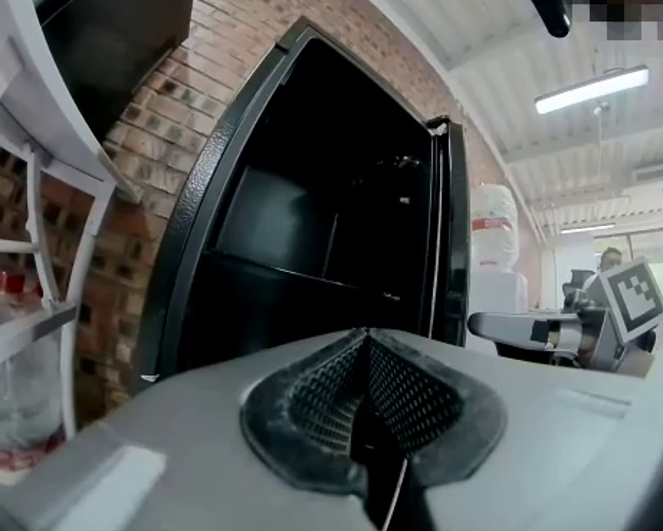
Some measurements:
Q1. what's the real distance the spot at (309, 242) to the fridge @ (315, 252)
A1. 3.2 centimetres.

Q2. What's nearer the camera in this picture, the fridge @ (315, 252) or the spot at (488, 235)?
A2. The fridge @ (315, 252).

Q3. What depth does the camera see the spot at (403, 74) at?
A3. 94.1 centimetres.

